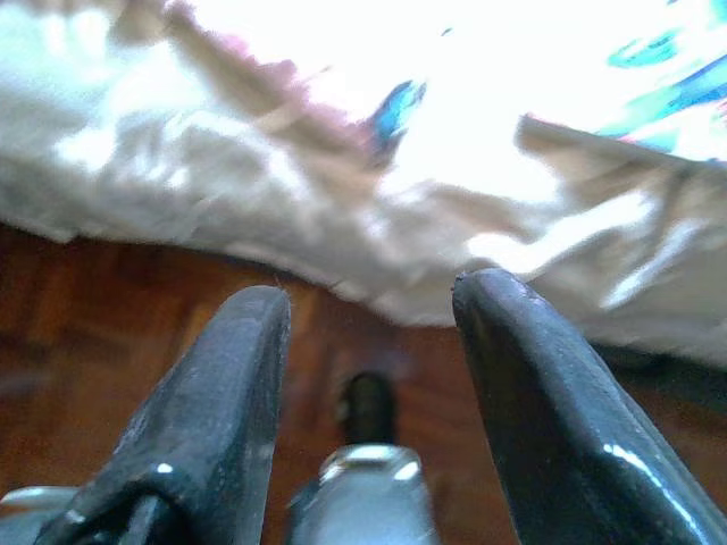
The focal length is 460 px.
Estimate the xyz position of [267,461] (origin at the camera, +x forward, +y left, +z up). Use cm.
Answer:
(7.9, 1.6, -3.3)

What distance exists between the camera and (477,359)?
0.296ft

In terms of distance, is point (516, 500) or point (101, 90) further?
point (101, 90)

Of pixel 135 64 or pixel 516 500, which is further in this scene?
pixel 135 64

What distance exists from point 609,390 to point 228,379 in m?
0.052

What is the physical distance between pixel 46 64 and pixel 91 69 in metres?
0.026

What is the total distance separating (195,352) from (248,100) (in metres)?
0.175

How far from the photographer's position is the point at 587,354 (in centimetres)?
6.5

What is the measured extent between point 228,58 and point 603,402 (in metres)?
0.205

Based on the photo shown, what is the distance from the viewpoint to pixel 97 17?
0.217 metres

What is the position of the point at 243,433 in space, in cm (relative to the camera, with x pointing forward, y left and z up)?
(6.1, 1.6, -2.2)

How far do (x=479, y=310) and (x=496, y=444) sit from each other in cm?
2.5

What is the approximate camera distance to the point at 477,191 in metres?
0.209

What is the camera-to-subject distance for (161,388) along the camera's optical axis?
62mm

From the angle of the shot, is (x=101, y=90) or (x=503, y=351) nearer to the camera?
(x=503, y=351)

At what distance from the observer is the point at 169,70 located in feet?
0.704

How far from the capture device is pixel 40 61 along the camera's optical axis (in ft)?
0.747

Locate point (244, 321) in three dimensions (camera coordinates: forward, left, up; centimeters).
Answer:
(7.5, 1.9, -0.8)

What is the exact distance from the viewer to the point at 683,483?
0.179ft

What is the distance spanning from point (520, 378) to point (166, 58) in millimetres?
220

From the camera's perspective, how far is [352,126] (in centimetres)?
20.4
